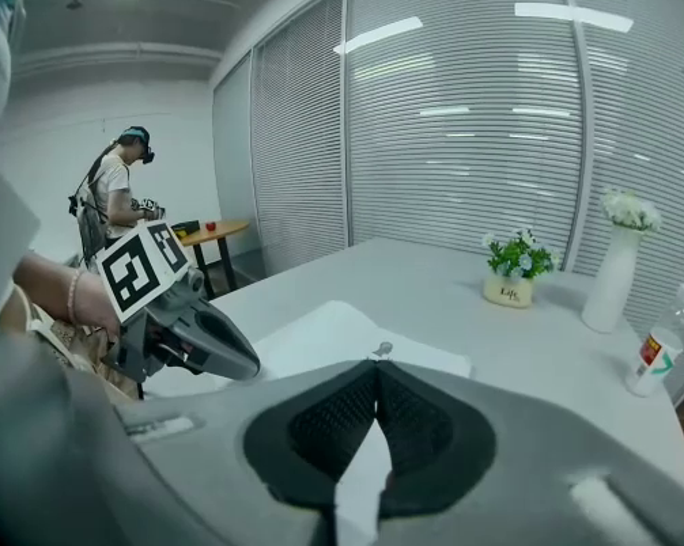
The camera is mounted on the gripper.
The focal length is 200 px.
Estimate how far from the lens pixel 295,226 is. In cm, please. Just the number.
156.1

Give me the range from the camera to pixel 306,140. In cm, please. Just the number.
119.9

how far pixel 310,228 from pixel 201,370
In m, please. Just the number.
1.337

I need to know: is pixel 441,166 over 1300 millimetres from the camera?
no

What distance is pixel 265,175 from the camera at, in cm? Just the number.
162.7

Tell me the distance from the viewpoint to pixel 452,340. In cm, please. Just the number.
33.3

